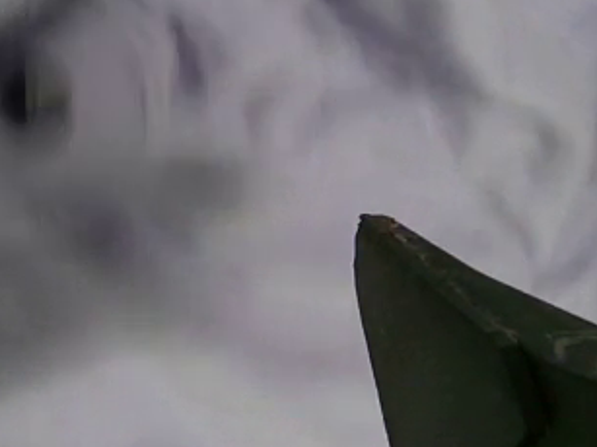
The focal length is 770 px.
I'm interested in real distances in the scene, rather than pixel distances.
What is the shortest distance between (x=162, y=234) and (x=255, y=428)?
0.09m

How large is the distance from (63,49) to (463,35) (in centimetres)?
13.5

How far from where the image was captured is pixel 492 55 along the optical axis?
26.4 centimetres

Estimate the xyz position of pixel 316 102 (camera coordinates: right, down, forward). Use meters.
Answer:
(0.005, -0.036, 0.227)

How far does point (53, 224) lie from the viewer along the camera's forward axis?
0.19 meters

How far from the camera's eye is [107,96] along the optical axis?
0.605 feet

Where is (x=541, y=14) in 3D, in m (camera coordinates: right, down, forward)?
(0.082, -0.072, 0.270)

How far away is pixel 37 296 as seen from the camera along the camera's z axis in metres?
0.20

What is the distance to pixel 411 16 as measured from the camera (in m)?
0.23

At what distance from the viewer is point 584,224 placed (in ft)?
1.13

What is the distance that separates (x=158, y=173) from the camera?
0.668 feet

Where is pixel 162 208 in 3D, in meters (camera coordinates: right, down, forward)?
(-0.038, -0.004, 0.209)

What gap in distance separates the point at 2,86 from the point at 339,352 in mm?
160

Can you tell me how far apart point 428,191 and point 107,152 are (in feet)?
0.41

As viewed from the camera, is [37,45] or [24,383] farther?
[24,383]

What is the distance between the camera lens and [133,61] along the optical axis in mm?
185

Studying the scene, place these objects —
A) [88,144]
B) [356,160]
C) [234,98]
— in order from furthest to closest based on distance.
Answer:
[356,160], [234,98], [88,144]

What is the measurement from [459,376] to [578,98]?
0.23 meters

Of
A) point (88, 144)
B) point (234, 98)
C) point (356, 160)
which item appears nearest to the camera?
point (88, 144)

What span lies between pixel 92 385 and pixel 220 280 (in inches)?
1.92

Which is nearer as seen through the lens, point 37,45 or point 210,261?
point 37,45

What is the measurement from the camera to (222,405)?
0.26 m

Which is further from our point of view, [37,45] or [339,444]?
[339,444]
